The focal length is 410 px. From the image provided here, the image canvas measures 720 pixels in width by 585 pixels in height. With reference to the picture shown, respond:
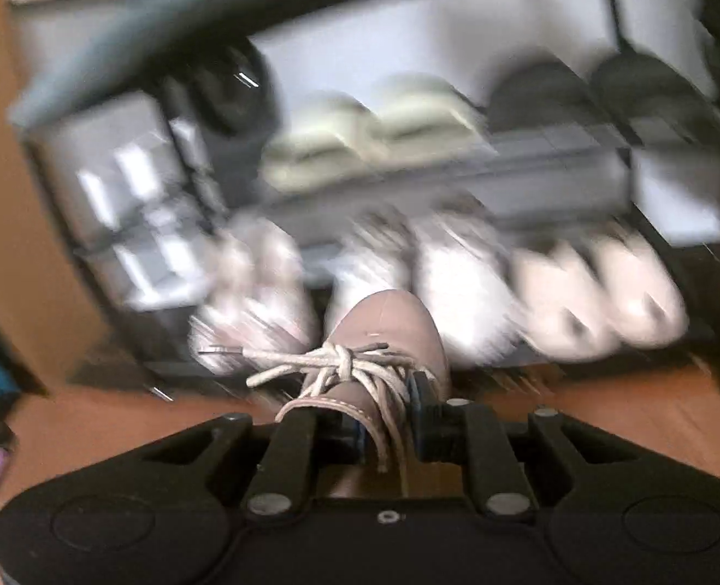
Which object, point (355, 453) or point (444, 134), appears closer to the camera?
point (355, 453)

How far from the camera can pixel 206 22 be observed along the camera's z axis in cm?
29.2

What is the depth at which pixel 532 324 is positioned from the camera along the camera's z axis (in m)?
0.393

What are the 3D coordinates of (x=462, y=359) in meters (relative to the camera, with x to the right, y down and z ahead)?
(0.099, 0.065, 0.385)

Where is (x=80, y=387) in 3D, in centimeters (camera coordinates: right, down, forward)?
(-61.0, 20.2, 71.4)

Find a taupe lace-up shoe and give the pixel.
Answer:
[388,331]

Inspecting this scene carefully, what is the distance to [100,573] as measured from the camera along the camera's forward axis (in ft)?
0.118

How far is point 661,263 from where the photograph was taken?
357 millimetres

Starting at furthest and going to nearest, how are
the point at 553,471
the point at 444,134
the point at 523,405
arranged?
the point at 523,405, the point at 444,134, the point at 553,471

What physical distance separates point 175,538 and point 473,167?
30.3 cm

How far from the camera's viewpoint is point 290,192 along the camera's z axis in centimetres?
35.6

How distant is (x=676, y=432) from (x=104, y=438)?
79.5 centimetres

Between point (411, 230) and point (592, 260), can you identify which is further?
point (411, 230)

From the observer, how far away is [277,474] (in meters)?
0.066

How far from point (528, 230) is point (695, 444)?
1.341 ft

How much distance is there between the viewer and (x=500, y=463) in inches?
2.62

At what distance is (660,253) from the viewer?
0.436m

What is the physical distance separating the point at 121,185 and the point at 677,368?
3.558 feet
